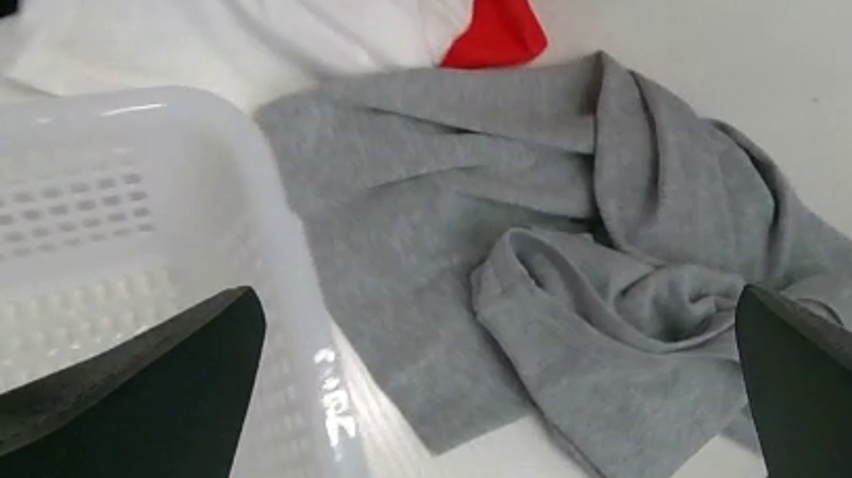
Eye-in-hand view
To move the white basket at pixel (x=15, y=239) farther from the middle of the picture, which way would it have to go, left or right?
left
Would turning the camera left reduce the error in centring the white basket at pixel (x=15, y=239)?
yes
